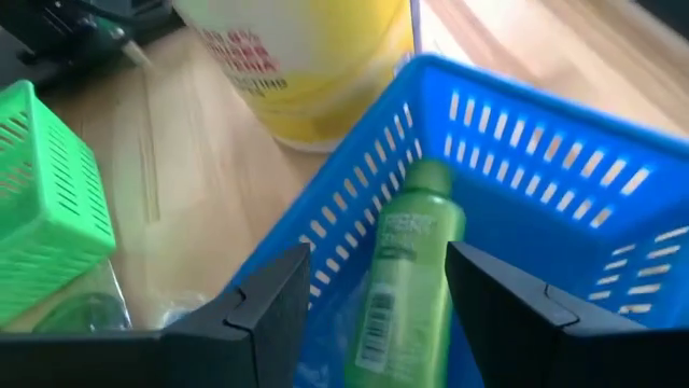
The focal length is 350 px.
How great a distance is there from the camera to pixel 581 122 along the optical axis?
105 millimetres

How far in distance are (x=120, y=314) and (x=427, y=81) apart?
188mm

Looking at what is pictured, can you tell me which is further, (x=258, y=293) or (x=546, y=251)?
(x=546, y=251)

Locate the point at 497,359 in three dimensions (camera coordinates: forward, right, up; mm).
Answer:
(77, 33, -37)

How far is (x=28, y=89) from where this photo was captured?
202 millimetres

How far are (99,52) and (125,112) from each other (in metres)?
0.061

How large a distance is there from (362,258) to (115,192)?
169mm

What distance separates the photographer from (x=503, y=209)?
0.149 metres

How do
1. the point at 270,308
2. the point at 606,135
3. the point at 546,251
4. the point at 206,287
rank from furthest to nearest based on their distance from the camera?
the point at 206,287 → the point at 546,251 → the point at 606,135 → the point at 270,308

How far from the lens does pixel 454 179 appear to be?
0.161m

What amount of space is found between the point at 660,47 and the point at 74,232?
0.304 m

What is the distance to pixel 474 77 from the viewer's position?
0.392ft

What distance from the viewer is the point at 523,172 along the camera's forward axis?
137mm

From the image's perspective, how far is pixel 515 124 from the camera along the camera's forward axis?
0.122 meters

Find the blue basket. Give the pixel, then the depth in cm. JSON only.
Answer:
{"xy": [539, 184], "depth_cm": 13.7}

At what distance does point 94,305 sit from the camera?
18.5 centimetres

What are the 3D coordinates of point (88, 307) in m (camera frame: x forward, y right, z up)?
(0.185, -0.140, -0.061)

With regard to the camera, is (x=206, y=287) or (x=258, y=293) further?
(x=206, y=287)
